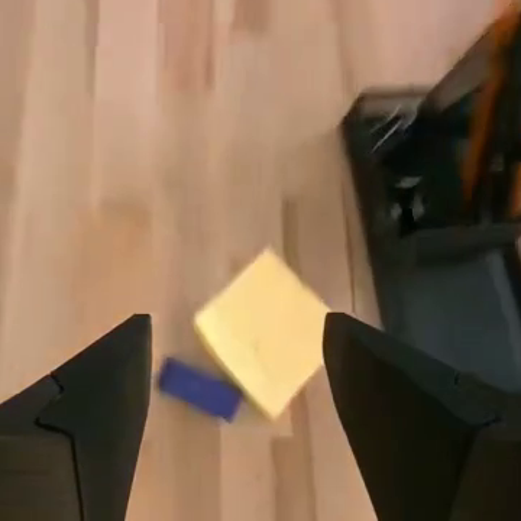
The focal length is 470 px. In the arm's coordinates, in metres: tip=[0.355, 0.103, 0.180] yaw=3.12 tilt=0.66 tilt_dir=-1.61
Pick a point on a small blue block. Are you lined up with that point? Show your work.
Small blue block: pixel (184, 382)
Going straight down, the gripper lands at: (215, 378)
Error right in the picture ≈ -0.019 m
Error up in the picture ≈ -0.003 m
Picture right, in the arm's axes = (cos(yaw), sin(yaw)) = (cos(3.12), sin(3.12)) = (-1.000, 0.022)
Picture up, in the arm's axes = (-sin(yaw), cos(yaw)) = (-0.022, -1.000)
Move = error right * picture right + error up * picture up = -0.019 * (-1.000, 0.022) + (-0.003) * (-0.022, -1.000) = (0.019, 0.003) m
Goal = tip + move = (0.355, 0.103) + (0.019, 0.003) = (0.374, 0.106) m
Distance to move = sqrt(0.019^2 + 0.003^2) = 0.019 m
Lined up (within 0.02 m)? 0.019 < 0.02, so yes
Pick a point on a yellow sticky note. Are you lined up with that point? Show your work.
Yellow sticky note: pixel (261, 319)
Going straight down, the gripper lands at: (215, 378)
Error right in the picture ≈ 0.028 m
Error up in the picture ≈ 0.036 m
Picture right, in the arm's axes = (cos(yaw), sin(yaw)) = (cos(3.12), sin(3.12)) = (-1.000, 0.022)
Picture up, in the arm's axes = (-sin(yaw), cos(yaw)) = (-0.022, -1.000)
Move = error right * picture right + error up * picture up = 0.028 * (-1.000, 0.022) + 0.036 * (-0.022, -1.000) = (-0.029, -0.035) m
Goal = tip + move = (0.355, 0.103) + (-0.029, -0.035) = (0.326, 0.068) m
Distance to move = sqrt((-0.029)^2 + (-0.035)^2) = 0.045 m
Lined up (within 0.02 m)? 0.045 >= 0.02, so no
